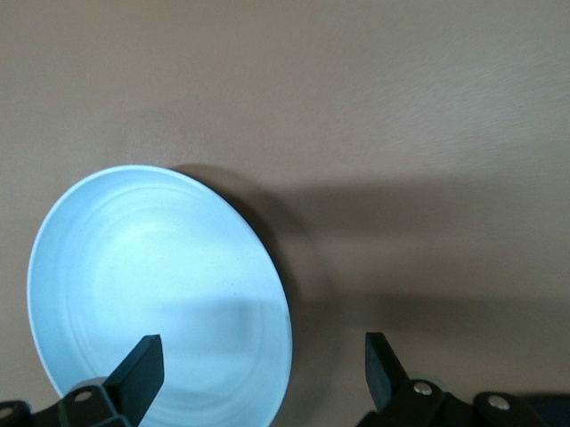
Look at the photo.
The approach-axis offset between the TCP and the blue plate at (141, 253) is 7.8 centimeters.
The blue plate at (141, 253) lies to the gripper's left.
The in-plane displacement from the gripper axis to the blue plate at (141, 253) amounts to 8.9 centimeters left and 2.5 centimeters up.
